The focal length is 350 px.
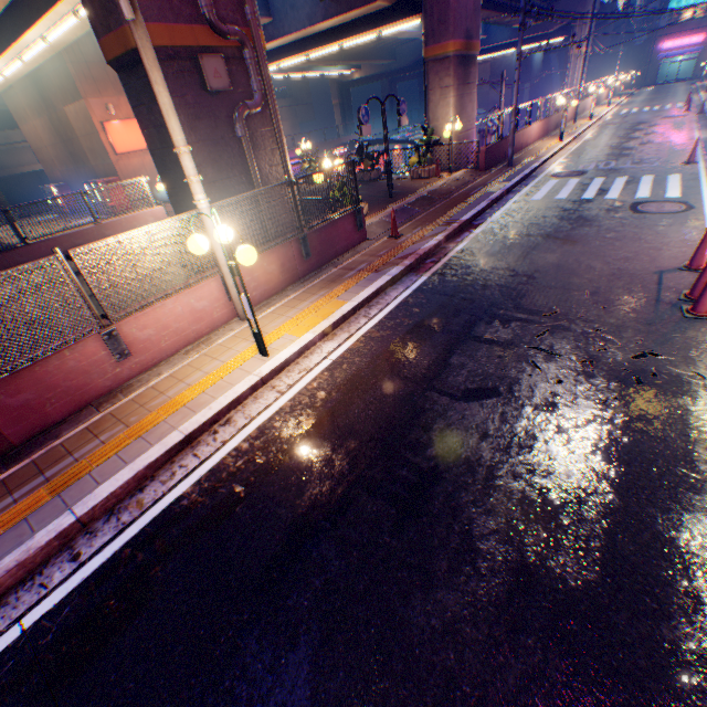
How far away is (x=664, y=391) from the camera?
4.44 metres

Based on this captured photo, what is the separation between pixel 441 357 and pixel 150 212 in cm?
1552

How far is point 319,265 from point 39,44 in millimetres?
11173

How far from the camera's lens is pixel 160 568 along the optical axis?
354 centimetres

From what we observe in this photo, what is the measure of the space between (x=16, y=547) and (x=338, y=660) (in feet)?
11.9

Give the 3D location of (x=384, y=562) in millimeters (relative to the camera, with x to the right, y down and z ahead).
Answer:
(291, 1934, 3266)

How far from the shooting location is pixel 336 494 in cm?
394

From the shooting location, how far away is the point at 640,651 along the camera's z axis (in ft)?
8.26

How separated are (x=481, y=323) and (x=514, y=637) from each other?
471 cm

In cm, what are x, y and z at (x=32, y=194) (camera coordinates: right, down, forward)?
(-3487, -1722, 3841)

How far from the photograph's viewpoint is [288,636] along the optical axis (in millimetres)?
2904

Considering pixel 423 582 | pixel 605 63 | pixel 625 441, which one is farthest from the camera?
pixel 605 63

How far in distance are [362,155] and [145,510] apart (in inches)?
738

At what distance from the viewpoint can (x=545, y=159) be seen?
683 inches

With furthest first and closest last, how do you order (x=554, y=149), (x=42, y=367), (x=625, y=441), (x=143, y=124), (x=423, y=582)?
(x=554, y=149)
(x=143, y=124)
(x=42, y=367)
(x=625, y=441)
(x=423, y=582)

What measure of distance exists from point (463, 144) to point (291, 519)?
1775cm

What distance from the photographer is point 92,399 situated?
5680 millimetres

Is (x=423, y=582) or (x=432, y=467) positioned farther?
(x=432, y=467)

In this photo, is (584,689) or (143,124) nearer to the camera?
(584,689)

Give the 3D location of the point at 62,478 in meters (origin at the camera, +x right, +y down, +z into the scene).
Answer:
(-3.67, 1.58, 4.45)

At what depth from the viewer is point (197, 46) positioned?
7.05 meters

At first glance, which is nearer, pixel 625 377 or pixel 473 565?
pixel 473 565

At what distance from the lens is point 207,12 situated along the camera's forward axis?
22.5 ft
